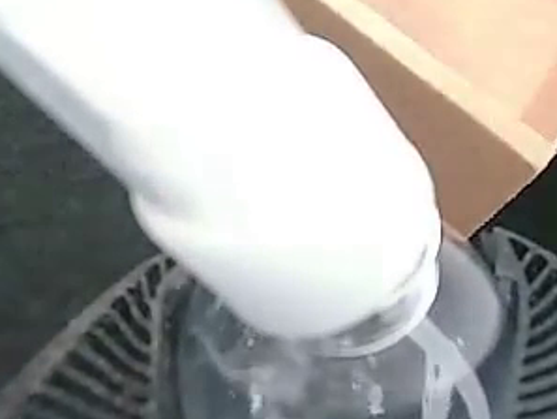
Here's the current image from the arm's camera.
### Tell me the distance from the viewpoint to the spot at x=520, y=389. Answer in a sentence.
The camera sees the spot at x=520, y=389 at a depth of 9.5 cm.

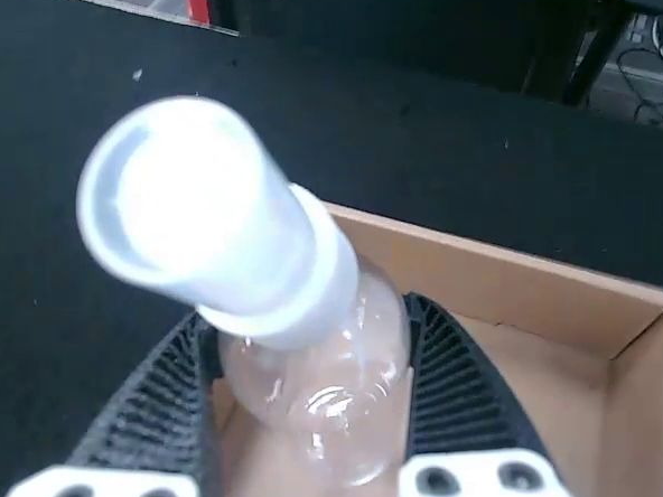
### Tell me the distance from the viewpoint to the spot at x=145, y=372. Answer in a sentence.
The camera sees the spot at x=145, y=372 at a depth of 10.1 cm.

